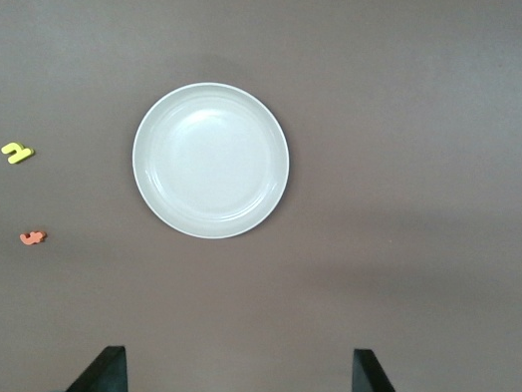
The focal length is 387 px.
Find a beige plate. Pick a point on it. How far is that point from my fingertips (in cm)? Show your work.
Where the fingertips would meet: at (243, 357), depth ~ 16.4 cm
Beige plate: at (210, 161), depth ~ 50.8 cm
Forward = object depth - fingertip depth = 50.8 - 16.4 = 34.4 cm
Right of the fingertips ~ -6.5 cm
Down from the fingertips ~ -13.3 cm
Total distance = sqrt(forward**2 + right**2 + down**2) = sqrt(34.4**2 + (-6.5)**2 + (-13.3)**2) = 37.4 cm
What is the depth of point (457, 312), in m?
0.574
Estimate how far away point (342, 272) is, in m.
0.556
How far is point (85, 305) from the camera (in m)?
0.568
